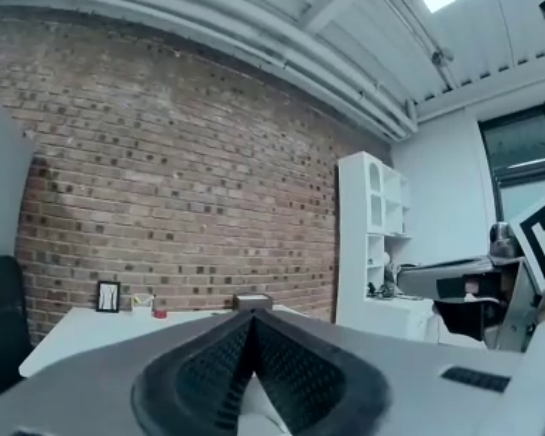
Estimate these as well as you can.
Input: Depth to the desk seen at <110, 332>, please. Roughly is fine. Use a full sentence.
Output: From the lens, the desk seen at <110, 332> is about 2 ft away.
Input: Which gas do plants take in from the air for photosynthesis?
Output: Carbon dioxide
Input: How much distance separates the camera from the spot at <228, 137>? Roughly is fine. Use a full sentence.
Output: The spot at <228, 137> sits 4 ft from the camera.
Input: the spot at <420, 301> vs the spot at <401, 154>, which is further away
Use a full sentence.
Output: In this photo, of the spot at <420, 301> and the spot at <401, 154>, the more distant one is the spot at <401, 154>.
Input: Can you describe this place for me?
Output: It's an indoor room with a large brick wall and pale pipes running overhead. A white table with a few small items stands by the bricks, and a tall shelving unit is to the right near a cluttered corner with a window. The dark jaws of a gripper show at the bottom.
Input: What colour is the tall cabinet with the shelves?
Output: The tall cabinet is white.
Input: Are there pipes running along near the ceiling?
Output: Yes, there are.
Input: The spot at <160, 172> or the spot at <432, 250>: which one is farther away from the camera? Use a full sentence.
Output: In terms of distance to the camera, between the spot at <160, 172> and the spot at <432, 250> the larger belongs to the spot at <432, 250>.
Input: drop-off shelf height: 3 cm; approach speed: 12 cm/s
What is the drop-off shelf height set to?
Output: 3 cm
